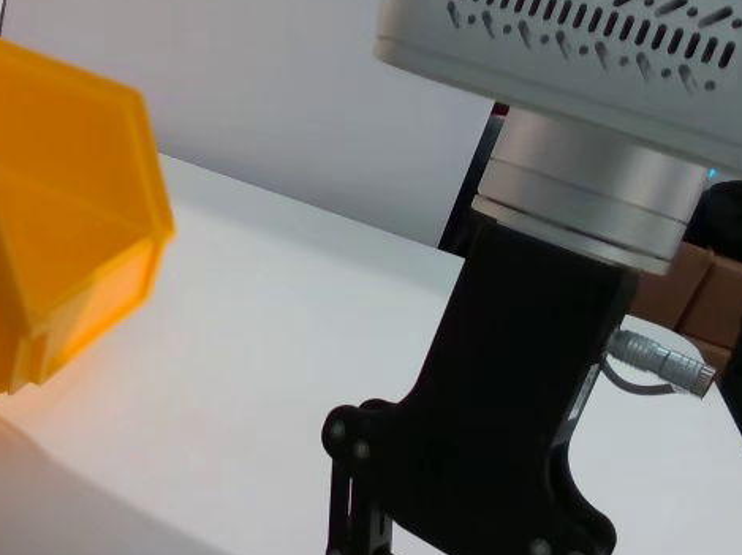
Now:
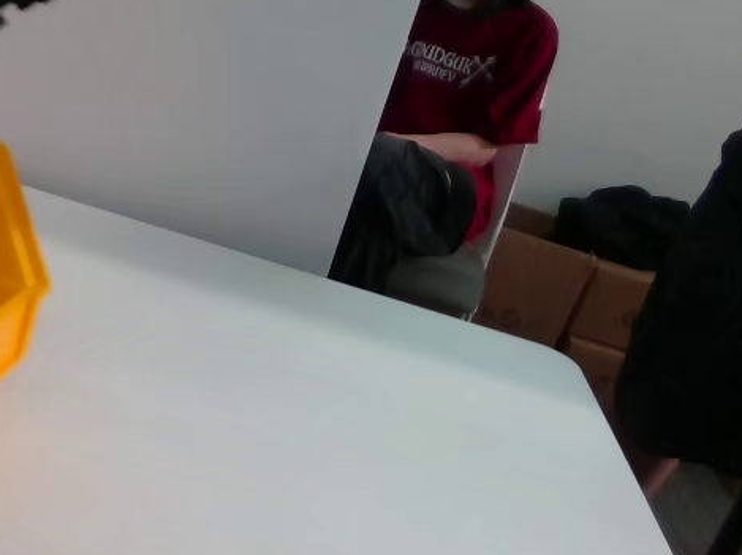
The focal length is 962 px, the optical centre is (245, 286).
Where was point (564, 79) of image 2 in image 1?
hidden
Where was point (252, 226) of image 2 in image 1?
[364, 196]
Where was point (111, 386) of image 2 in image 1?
[229, 336]
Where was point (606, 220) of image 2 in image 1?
[726, 215]
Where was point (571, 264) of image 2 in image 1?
[687, 259]
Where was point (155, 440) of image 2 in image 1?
[272, 387]
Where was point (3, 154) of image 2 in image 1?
[138, 101]
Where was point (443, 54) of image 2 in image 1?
hidden
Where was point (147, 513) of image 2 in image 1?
[266, 452]
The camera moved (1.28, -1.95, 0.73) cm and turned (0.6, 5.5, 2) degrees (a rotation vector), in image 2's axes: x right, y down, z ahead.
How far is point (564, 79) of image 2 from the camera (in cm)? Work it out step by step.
Match in image 1: hidden, so can't triangulate
Estimated depth: about 272.4 cm
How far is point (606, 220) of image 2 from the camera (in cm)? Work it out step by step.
Match in image 1: (726, 215)
Lens distortion: small
With the camera's turn undone = (726, 215) rotated by (-0.6, -5.5, -2) degrees = (613, 213)
Shift in x = 613 - 606 = 7 px, too small to triangulate
Estimated depth: about 262.5 cm
